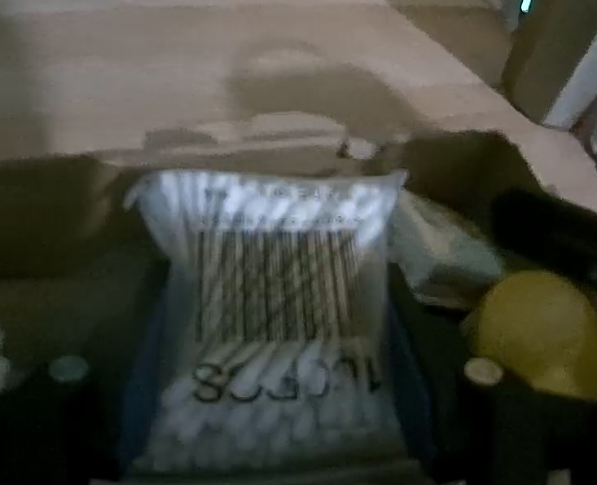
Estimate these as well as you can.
the spot at pixel (103, 404) depth estimate (cm): 7.4
camera range to the spot at pixel (572, 247) (cm): 10.8
the spot at pixel (344, 403) camera depth (cm): 9.9
further back: the spot at pixel (394, 266) or the spot at pixel (1, 362): spot at pixel (1, 362)
